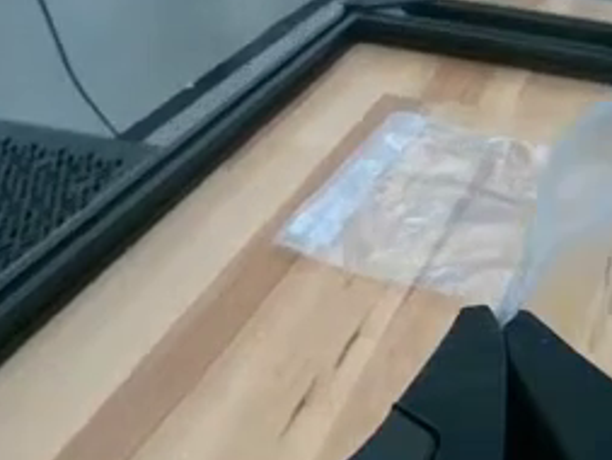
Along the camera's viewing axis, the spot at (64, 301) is 37.2 cm out.
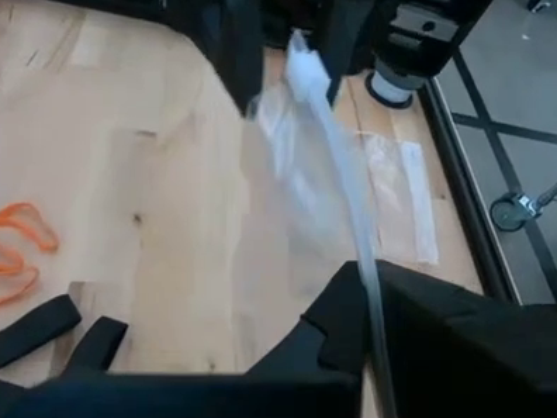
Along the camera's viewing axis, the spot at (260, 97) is 15.7 cm out.
